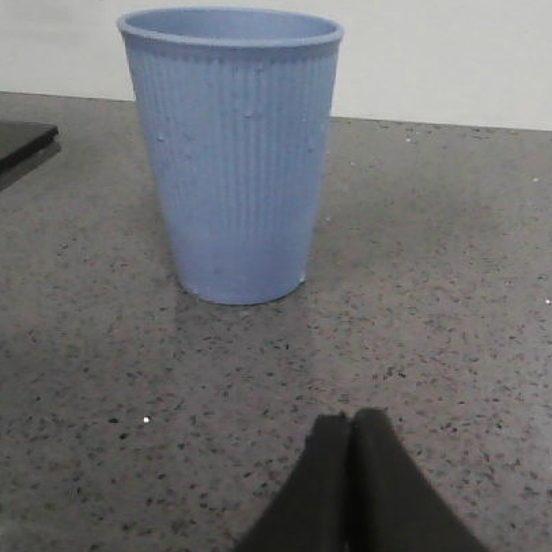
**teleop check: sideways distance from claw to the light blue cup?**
left by 4.1 cm

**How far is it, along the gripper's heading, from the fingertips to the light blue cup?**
13.8 cm

